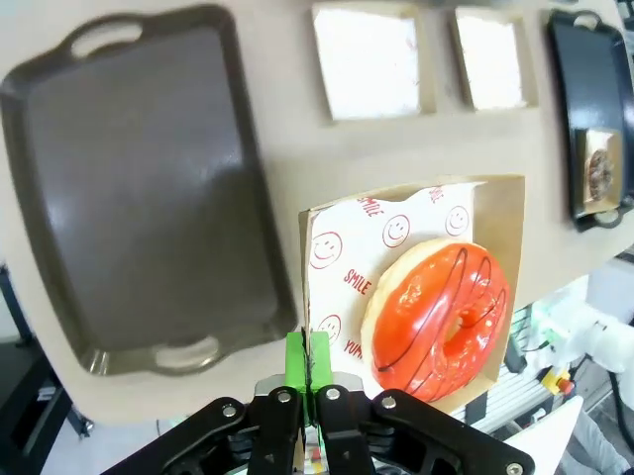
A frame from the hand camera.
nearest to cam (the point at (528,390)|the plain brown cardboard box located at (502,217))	the plain brown cardboard box located at (502,217)
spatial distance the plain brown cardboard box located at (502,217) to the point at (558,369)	0.906 m
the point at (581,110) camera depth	0.465 m
